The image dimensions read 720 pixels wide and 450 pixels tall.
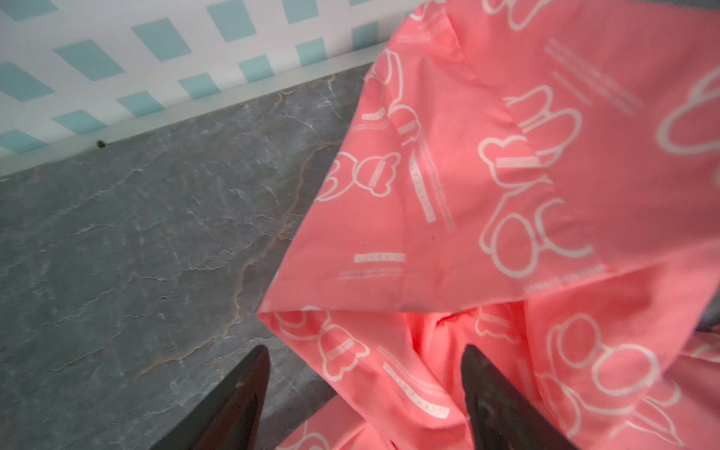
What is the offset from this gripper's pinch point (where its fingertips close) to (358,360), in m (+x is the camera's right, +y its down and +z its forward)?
(-0.002, 0.026, 0.051)

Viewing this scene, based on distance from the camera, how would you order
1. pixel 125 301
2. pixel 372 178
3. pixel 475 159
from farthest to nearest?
pixel 125 301, pixel 372 178, pixel 475 159

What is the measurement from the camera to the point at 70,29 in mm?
185

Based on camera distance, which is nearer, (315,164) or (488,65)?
(488,65)

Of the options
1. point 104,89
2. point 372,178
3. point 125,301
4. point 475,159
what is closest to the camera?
point 475,159

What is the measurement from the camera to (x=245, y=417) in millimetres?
79

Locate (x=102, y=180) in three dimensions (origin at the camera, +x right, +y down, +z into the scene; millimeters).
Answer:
(-226, -31, 219)

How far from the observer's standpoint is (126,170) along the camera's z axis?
22.1 centimetres

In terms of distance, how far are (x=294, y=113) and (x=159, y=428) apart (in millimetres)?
247

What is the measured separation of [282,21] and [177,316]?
249mm

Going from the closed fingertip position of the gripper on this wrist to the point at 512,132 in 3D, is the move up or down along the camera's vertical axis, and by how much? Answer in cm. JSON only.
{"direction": "up", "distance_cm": 9.4}

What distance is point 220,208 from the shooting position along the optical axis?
0.211 meters

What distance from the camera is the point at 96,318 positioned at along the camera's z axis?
0.191 metres

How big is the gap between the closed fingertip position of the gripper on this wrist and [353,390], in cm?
6.5

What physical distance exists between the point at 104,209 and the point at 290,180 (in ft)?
0.518

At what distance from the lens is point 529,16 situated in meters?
0.126

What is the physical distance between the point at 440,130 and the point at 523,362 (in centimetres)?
15.0

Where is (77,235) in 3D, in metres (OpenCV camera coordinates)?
(-0.235, 0.013, 0.207)

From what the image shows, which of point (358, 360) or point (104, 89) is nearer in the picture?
point (358, 360)

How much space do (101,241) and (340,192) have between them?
20.5 centimetres

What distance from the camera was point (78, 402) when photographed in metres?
0.177

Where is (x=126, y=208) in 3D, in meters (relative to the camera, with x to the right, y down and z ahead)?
(-0.199, -0.008, 0.212)

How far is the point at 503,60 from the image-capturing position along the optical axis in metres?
0.141

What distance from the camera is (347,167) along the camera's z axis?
0.178m

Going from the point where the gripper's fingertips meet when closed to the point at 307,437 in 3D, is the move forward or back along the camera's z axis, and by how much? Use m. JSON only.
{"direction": "forward", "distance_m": 0.057}

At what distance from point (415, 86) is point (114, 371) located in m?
0.286

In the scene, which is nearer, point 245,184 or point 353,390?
point 353,390
